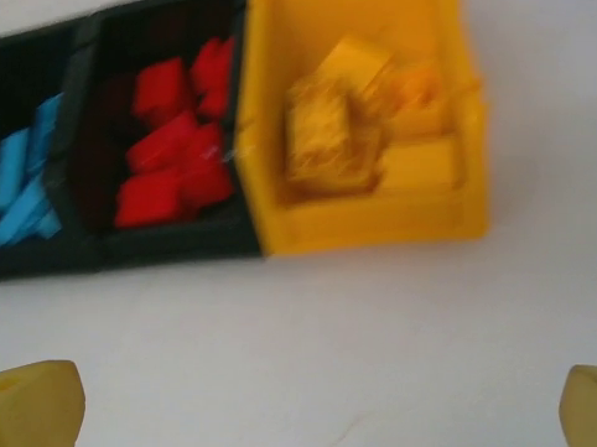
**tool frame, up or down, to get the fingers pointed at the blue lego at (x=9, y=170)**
Down.

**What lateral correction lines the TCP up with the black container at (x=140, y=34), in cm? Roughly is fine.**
Left 13 centimeters.

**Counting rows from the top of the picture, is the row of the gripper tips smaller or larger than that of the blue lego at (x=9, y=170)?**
Larger.

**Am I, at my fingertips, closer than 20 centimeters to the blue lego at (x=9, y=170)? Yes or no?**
No.

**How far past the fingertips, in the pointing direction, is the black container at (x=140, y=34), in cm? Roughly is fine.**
30 centimeters.

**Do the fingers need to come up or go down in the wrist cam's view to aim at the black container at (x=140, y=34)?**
Up.

